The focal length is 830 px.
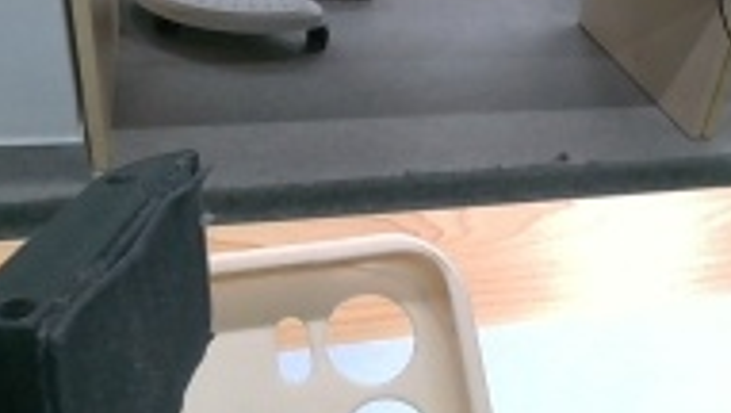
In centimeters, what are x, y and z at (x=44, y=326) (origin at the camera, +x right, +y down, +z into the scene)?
(-2.4, 0.9, 6.6)

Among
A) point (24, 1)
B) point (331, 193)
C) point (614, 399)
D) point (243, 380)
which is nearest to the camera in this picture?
point (243, 380)

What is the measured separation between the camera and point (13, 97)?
131.8cm

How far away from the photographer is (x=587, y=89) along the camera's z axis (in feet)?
5.923

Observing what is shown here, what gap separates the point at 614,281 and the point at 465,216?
75 millimetres

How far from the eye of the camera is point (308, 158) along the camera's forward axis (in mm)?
1533

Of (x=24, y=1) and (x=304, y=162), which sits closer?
(x=24, y=1)

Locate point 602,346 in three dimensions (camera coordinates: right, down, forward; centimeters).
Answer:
(8.7, 5.1, 30.2)

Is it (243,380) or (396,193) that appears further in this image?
(396,193)

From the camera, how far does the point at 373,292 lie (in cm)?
17.3

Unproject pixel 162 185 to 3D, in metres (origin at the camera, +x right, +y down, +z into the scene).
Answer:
(-0.022, -0.002, 0.092)

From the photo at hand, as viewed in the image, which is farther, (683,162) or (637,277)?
(683,162)

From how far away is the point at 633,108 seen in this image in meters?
1.756

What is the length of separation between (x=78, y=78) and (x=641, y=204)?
3.674 feet

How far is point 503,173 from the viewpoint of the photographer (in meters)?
1.515

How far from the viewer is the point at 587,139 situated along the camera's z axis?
1.638 metres

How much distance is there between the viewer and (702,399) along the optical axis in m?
0.284

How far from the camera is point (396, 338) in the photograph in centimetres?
30.2

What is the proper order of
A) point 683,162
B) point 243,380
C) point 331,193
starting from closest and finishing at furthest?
point 243,380 < point 331,193 < point 683,162

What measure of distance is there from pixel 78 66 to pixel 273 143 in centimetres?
38.2

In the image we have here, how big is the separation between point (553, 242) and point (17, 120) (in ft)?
3.823

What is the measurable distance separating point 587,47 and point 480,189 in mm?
707

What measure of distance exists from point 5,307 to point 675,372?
0.884ft
